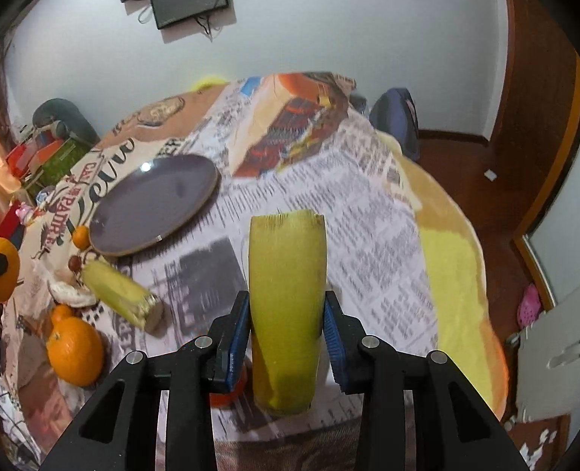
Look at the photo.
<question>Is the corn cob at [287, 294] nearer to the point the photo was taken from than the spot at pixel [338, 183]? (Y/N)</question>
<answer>Y.</answer>
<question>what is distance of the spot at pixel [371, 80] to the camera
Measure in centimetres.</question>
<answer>It's roughly 111.6 cm from the lens.</answer>
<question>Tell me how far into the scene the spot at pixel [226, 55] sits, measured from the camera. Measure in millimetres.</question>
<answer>It's 951 mm away.</answer>
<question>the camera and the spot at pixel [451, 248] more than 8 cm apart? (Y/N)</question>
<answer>Y.</answer>
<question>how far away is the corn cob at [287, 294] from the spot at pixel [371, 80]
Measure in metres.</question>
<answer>About 1.490 m.</answer>
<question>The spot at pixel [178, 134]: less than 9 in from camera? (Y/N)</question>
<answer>N.</answer>
